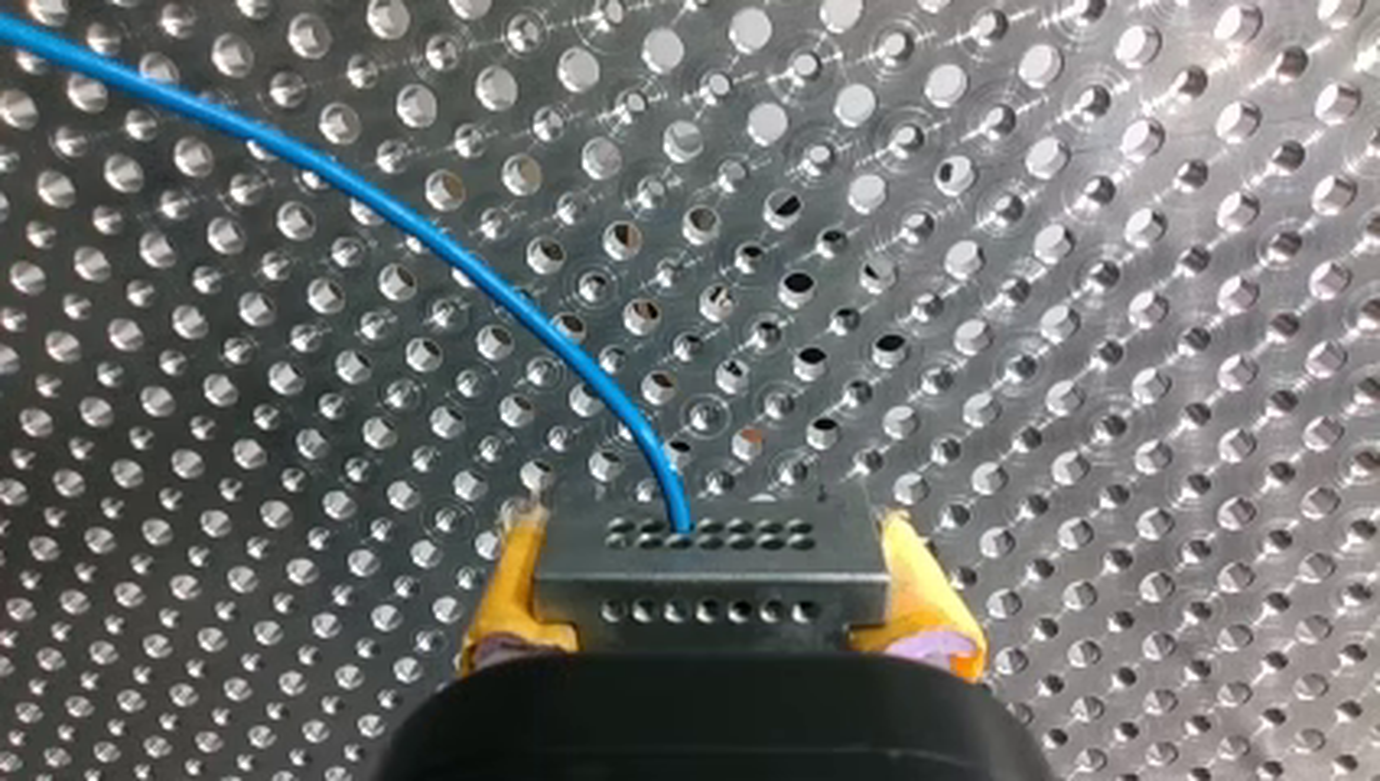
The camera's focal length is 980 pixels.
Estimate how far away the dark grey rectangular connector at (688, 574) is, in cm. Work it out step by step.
Physical size ≈ 4.0 cm
Opposite edges: (538, 574), (886, 574)
Apparent size = 886 − 538 = 348 px
Depth = focal length × physical size ÷ apparent size = 980 × 4.0 ÷ 348 = 11.3 cm
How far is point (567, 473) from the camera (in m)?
0.271
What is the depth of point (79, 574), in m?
0.306
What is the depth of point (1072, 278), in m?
0.232
